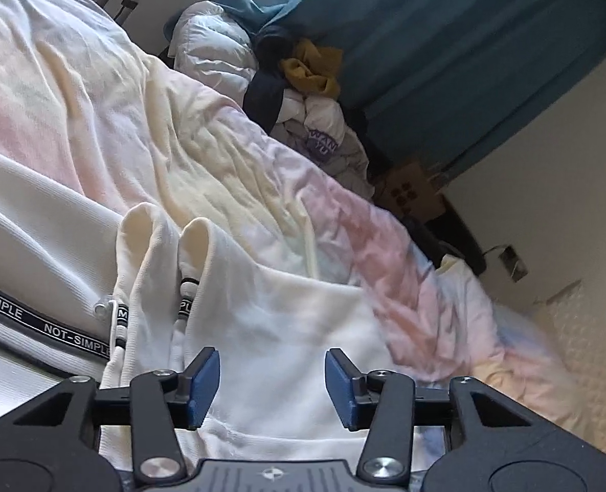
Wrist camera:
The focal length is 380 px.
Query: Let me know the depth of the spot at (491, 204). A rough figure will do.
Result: 194 cm
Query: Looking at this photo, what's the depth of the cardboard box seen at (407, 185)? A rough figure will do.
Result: 179 cm
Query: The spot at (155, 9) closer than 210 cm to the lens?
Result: yep
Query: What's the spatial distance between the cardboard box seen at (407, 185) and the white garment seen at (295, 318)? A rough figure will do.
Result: 161 cm
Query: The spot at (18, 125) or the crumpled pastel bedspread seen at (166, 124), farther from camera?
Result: the crumpled pastel bedspread seen at (166, 124)
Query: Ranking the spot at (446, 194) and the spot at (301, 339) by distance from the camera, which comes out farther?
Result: the spot at (446, 194)
